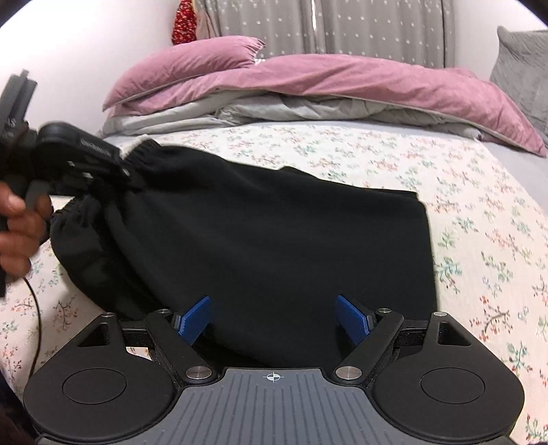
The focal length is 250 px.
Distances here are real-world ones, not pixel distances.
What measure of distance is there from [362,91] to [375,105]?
0.055 metres

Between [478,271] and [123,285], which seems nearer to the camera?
[123,285]

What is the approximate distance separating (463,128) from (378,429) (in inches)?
31.39

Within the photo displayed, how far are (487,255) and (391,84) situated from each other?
0.544 metres

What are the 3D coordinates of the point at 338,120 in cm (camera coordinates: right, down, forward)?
(16.7, -31.8, 63.0)

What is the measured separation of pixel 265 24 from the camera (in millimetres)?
1652

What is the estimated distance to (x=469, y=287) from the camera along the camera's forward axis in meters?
0.191

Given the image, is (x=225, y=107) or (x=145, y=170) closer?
(x=145, y=170)

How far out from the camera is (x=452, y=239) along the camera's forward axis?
0.245 meters

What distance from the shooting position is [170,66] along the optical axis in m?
0.681

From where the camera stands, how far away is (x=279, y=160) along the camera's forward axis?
436mm

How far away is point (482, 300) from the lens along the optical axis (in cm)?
17.7

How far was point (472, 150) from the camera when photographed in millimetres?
463

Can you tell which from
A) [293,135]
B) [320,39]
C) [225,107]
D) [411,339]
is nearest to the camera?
[411,339]

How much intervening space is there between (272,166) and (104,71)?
1.669 m

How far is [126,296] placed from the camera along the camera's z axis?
0.172m

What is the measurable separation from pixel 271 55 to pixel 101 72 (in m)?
1.409

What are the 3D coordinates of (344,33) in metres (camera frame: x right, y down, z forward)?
(0.564, -1.705, 1.571)

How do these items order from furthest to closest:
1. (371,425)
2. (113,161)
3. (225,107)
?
(225,107) > (113,161) > (371,425)

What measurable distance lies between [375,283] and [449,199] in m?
0.244

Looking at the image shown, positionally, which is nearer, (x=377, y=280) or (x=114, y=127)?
(x=377, y=280)

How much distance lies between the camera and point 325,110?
2.020 feet

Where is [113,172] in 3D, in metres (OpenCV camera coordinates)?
(-0.160, -0.064, 0.207)
